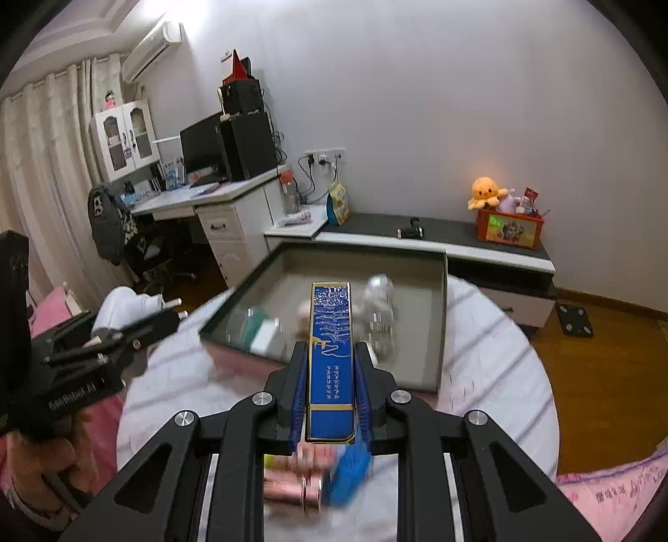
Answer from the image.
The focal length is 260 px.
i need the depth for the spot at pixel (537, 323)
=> 92.9 cm
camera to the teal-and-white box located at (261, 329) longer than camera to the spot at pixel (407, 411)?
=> Yes
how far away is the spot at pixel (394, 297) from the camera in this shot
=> 36.3 cm
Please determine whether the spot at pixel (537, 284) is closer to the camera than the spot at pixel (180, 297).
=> Yes
